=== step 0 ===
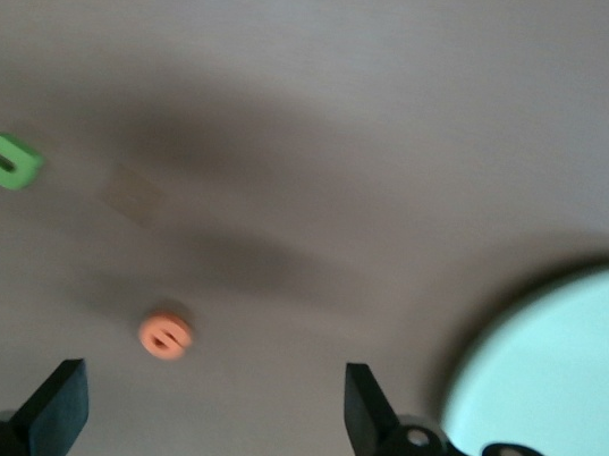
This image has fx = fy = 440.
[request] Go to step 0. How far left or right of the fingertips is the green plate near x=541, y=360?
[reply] 18.0 cm to the right
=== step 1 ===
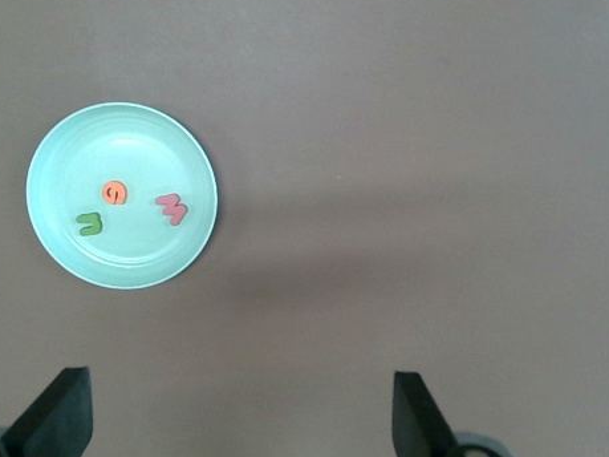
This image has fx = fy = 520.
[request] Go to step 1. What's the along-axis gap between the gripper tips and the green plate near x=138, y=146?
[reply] 39.6 cm
